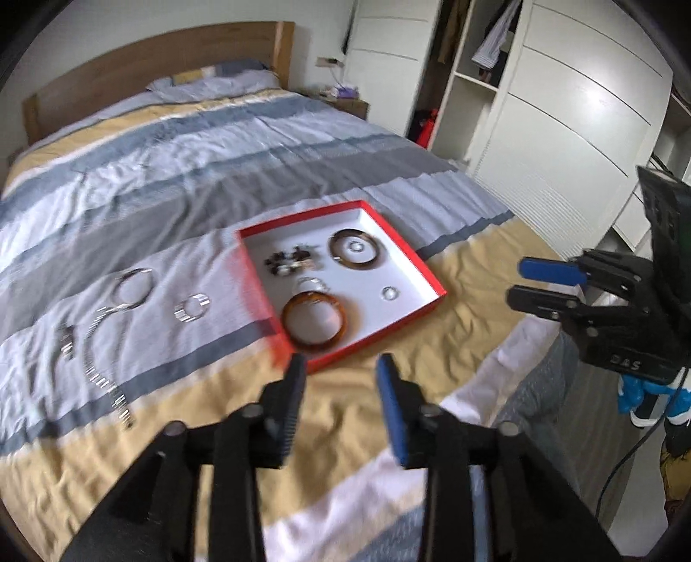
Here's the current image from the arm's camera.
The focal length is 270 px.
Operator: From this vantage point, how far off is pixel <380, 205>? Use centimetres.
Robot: Somewhere near 47 cm.
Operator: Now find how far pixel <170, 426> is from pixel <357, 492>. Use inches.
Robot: Looks like 8 in.
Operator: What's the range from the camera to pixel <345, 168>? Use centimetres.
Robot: Pixel <345, 168> sits about 55 cm away.
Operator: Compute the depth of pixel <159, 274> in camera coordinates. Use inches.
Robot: It's about 12 in away.
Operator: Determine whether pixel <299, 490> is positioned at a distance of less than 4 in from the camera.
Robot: No.
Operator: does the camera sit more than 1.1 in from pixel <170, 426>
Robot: Yes.
